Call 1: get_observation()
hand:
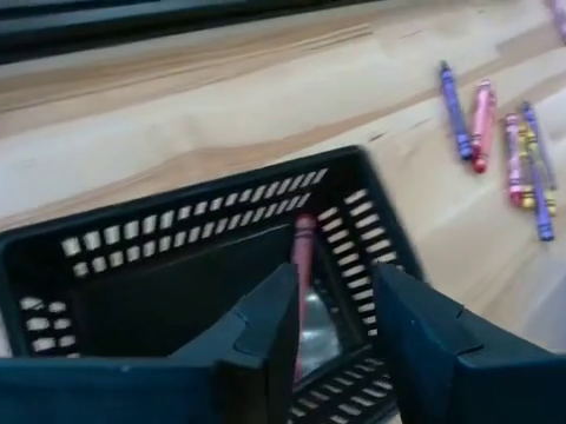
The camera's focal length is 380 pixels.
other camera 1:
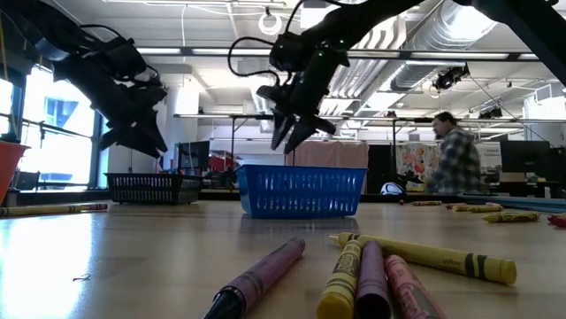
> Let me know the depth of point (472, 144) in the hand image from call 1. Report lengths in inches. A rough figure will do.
12 inches
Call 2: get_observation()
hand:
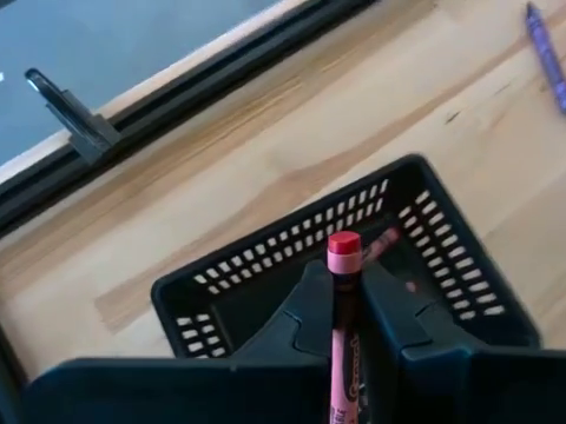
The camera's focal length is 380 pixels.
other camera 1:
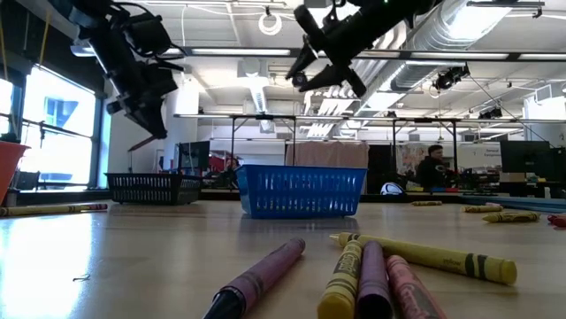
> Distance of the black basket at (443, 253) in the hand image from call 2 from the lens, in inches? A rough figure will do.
8 inches
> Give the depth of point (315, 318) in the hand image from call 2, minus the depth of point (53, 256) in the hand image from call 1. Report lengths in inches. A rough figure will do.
-3 inches
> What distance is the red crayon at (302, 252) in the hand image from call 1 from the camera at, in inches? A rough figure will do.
8 inches
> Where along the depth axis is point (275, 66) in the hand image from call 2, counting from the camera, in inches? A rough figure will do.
11 inches
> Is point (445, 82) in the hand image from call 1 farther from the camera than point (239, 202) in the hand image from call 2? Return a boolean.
true
